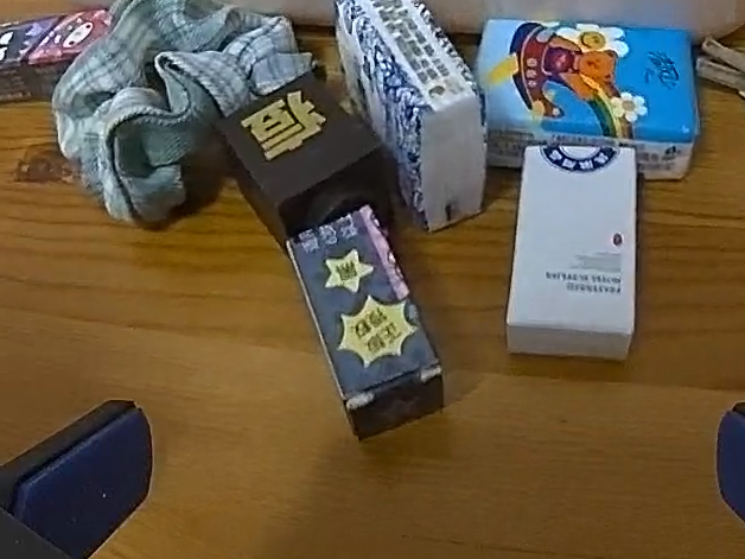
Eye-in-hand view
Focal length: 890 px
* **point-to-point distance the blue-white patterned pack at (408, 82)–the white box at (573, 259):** 6.2 centimeters
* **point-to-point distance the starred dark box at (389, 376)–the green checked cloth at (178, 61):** 11.3 centimeters
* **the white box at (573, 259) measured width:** 3.1 centimeters
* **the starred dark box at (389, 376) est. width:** 2.4 centimeters
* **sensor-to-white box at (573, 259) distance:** 22.6 centimeters
